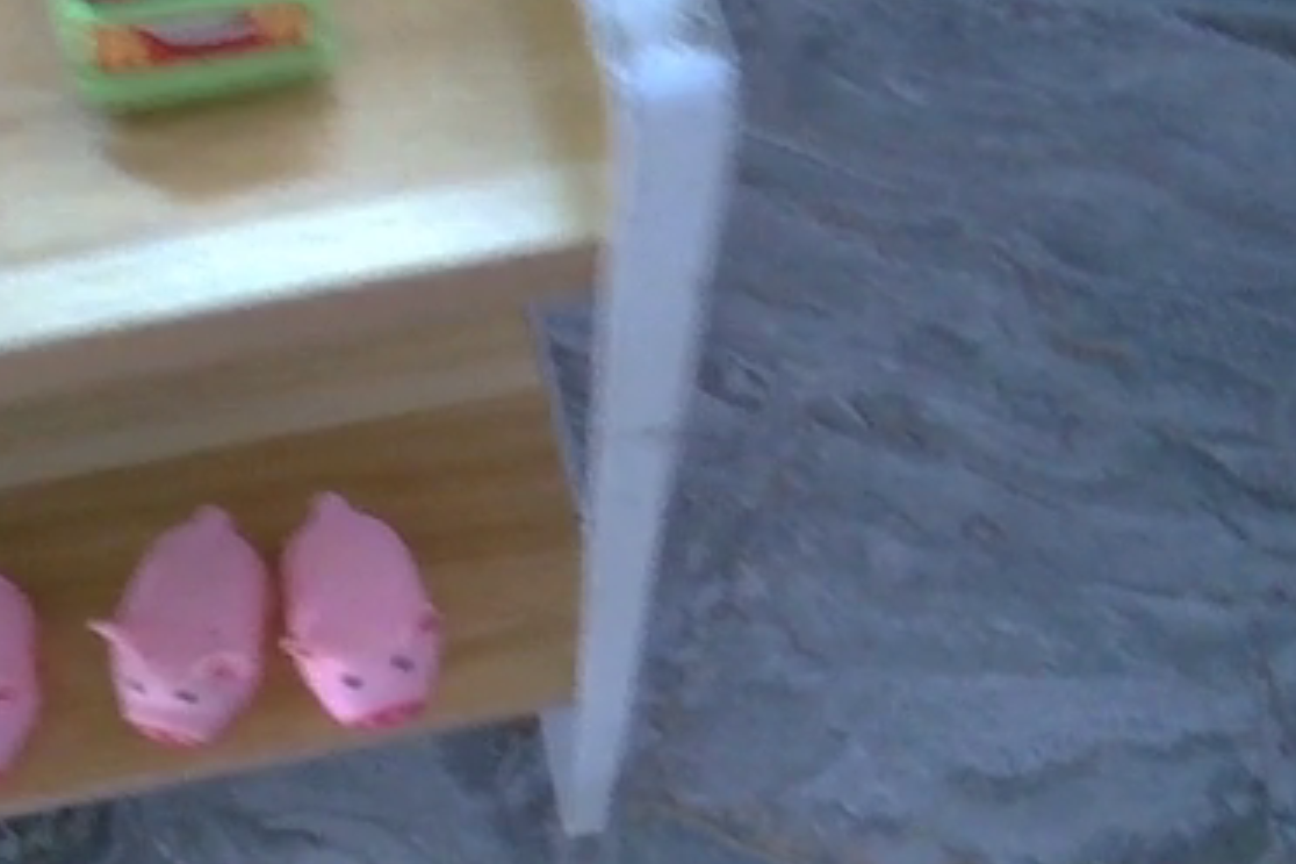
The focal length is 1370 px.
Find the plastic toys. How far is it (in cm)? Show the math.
Location: (193, 628)
Edge pixels: (119, 706), (264, 561)
Span in pixels = sqrt((264 - 119)^2 + (706 - 561)^2) = 205 px
Physical span ≈ 4.4 cm
Distance = focal length * physical span / span in pixels = 1370 * 4.4 / 205 = 29.4 cm
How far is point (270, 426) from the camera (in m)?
0.339
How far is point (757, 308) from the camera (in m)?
0.536
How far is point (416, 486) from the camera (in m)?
0.330
